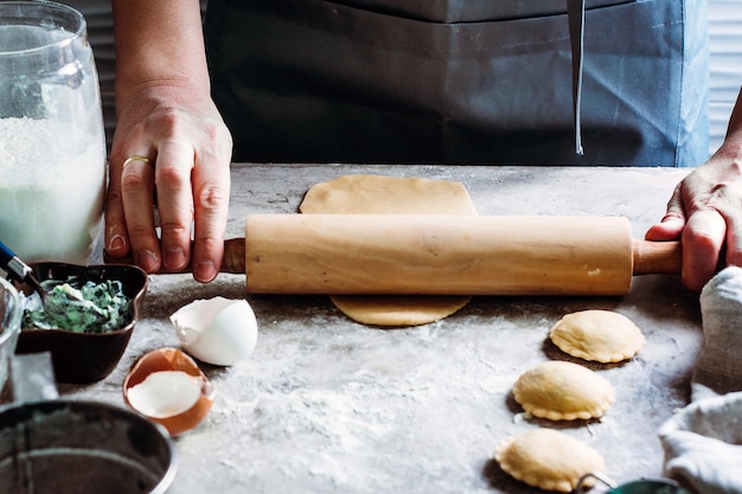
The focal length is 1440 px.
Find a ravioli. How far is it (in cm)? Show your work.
Pixel: (563, 391)
Edge pixels: (513, 386), (614, 396)
Span in the image = sqrt((614 - 513)**2 + (396 - 386)**2) = 101 px
Actual span ~ 6.4 cm
Distance from the camera = focal length * actual span / span in the image = 1440 * 6.4 / 101 = 91.2 cm
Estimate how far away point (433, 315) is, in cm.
101.6
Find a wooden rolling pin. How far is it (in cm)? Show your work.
Pixel: (442, 252)
Edge pixels: (115, 262), (679, 257)
Span in the image = sqrt((679 - 115)**2 + (262 - 257)**2) = 564 px
Actual span ~ 40.3 cm
Distance from the camera = focal length * actual span / span in the image = 1440 * 40.3 / 564 = 102.9 cm
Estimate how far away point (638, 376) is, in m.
0.954
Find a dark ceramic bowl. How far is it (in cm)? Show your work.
Pixel: (84, 345)
Edge pixels: (56, 379), (117, 264)
Span in the image = sqrt((117 - 56)**2 + (379 - 264)**2) = 130 px
Actual span ~ 8.3 cm
Distance from the camera = focal length * actual span / span in the image = 1440 * 8.3 / 130 = 91.9 cm
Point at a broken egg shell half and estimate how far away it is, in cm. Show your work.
Pixel: (168, 390)
Edge pixels: (132, 366), (206, 414)
Span in the image = sqrt((206 - 132)**2 + (414 - 366)**2) = 88 px
Actual span ~ 5.5 cm
Distance from the camera = focal length * actual span / span in the image = 1440 * 5.5 / 88 = 90.0 cm
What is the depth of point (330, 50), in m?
1.252
